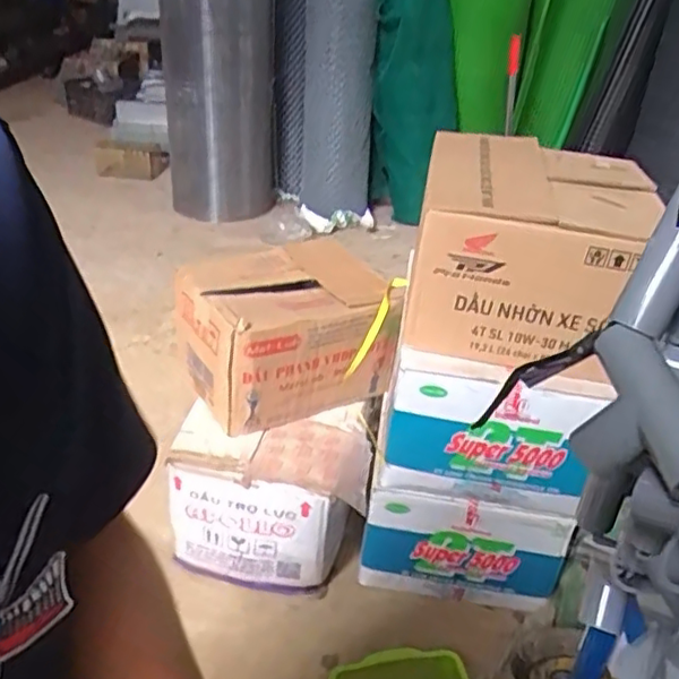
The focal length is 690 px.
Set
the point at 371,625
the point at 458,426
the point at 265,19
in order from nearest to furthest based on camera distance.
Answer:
the point at 458,426
the point at 371,625
the point at 265,19

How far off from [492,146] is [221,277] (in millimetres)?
541

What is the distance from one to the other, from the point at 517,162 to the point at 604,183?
148 millimetres

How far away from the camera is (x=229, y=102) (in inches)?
99.76

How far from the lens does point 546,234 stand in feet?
3.188

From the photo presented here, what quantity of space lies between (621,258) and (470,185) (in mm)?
265

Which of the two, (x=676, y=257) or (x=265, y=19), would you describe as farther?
(x=265, y=19)

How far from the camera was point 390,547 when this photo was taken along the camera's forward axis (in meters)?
1.227

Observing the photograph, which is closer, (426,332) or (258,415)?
(426,332)

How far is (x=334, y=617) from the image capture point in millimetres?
1227

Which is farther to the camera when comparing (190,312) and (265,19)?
(265,19)

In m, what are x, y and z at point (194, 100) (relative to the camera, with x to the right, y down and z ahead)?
(-0.550, -0.906, 2.609)

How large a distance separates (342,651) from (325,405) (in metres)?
0.432

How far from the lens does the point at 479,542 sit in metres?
1.202

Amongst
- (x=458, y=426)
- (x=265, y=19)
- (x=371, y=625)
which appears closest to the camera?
(x=458, y=426)

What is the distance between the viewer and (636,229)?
967 mm

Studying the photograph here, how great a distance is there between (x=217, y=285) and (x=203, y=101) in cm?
157.7

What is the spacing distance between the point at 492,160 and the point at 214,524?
0.802 meters

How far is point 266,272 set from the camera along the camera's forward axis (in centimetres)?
131.1

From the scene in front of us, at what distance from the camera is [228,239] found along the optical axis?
2504 mm

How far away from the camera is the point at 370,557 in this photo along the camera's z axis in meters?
1.252

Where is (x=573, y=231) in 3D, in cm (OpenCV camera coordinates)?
(33.0, -15.3, 97.4)

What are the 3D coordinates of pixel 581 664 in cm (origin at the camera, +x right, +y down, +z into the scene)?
(37.2, 50.1, 106.1)
